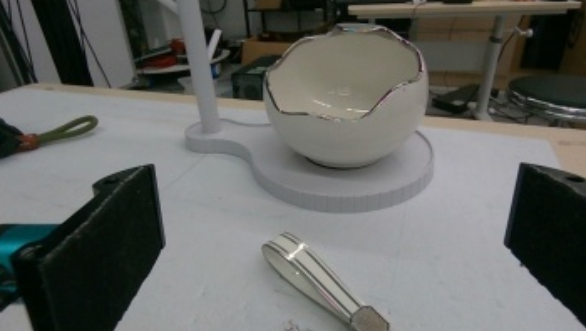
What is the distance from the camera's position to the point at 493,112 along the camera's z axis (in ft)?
6.261

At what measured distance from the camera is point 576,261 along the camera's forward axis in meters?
0.069

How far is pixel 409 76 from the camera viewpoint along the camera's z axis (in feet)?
0.997

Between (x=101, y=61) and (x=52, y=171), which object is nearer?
(x=52, y=171)

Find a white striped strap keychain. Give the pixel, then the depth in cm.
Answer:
[317, 285], 20.2 cm

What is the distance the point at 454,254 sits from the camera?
0.233m

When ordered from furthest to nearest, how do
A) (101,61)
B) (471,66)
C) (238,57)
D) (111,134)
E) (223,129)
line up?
(238,57) > (101,61) > (471,66) > (111,134) > (223,129)

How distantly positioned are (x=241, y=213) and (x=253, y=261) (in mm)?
54

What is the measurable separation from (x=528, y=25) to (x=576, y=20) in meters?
0.240

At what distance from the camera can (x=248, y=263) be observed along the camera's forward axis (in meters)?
0.237

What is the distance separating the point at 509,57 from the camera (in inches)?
85.41

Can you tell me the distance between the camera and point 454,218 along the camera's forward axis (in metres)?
0.265

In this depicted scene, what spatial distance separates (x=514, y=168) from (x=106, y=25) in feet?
8.318

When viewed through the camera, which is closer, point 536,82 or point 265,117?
point 265,117

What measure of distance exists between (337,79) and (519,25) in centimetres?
220.3

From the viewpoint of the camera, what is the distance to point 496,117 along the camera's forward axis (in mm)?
1848

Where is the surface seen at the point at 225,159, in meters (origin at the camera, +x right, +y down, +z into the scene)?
(-0.067, -0.006, 0.361)

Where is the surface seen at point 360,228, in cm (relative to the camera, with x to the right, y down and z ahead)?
(4.9, 4.5, 26.2)
